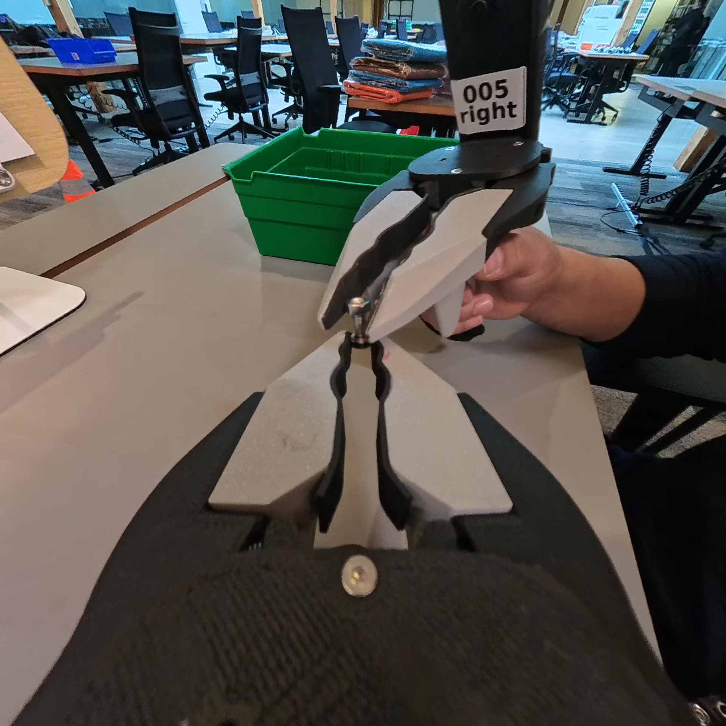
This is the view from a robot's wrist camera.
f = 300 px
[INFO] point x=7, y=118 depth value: 23.5 centimetres.
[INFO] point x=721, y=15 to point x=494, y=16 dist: 721.4 centimetres.
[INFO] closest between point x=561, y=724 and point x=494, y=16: Point x=561, y=724.
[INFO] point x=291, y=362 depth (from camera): 27.6 centimetres.
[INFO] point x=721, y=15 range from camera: 386.1 centimetres.
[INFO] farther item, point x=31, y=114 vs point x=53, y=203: Point x=53, y=203.
